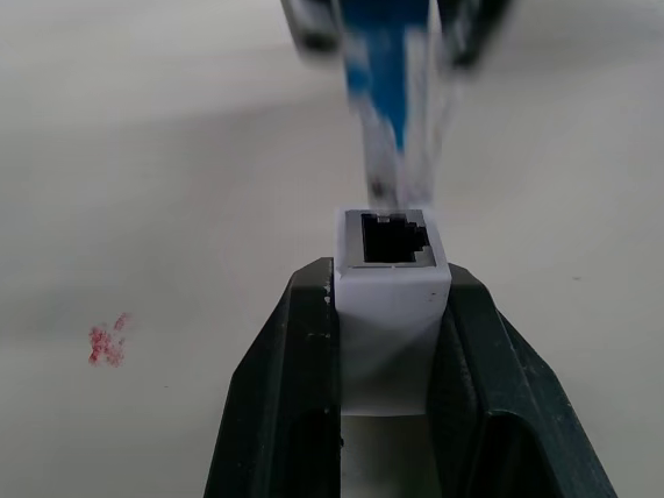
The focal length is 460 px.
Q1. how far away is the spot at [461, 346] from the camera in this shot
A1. approximately 66 millimeters

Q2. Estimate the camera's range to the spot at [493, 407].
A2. approximately 59 millimeters

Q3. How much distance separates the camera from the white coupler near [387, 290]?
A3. approximately 69 millimeters

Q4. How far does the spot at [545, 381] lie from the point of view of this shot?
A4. approximately 64 millimeters

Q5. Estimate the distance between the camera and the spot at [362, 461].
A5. approximately 83 millimeters

